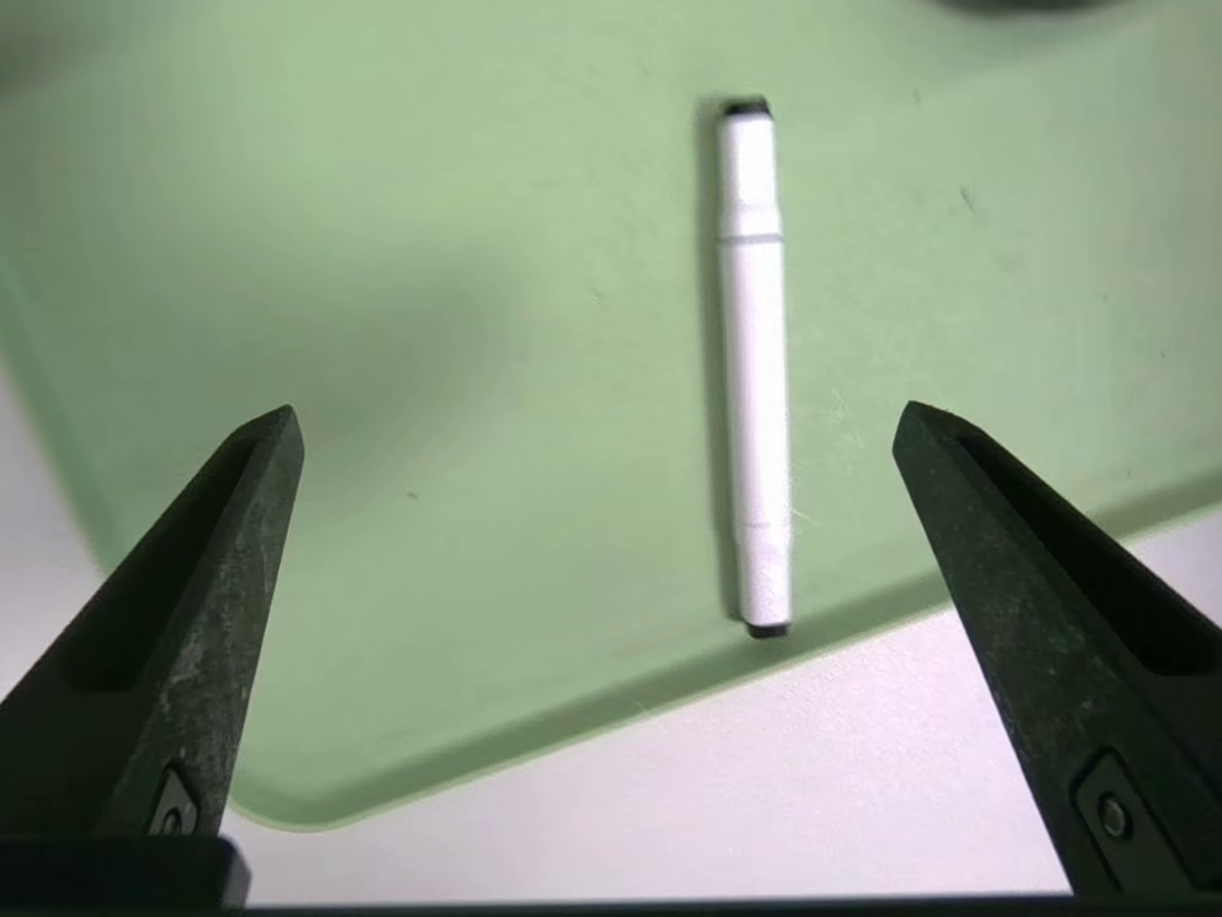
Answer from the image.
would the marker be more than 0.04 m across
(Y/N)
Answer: N
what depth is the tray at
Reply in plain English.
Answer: The range from the camera to the tray is 0.231 m.
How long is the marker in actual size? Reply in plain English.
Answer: The real-world length of the marker comes to approximately 0.150 m.
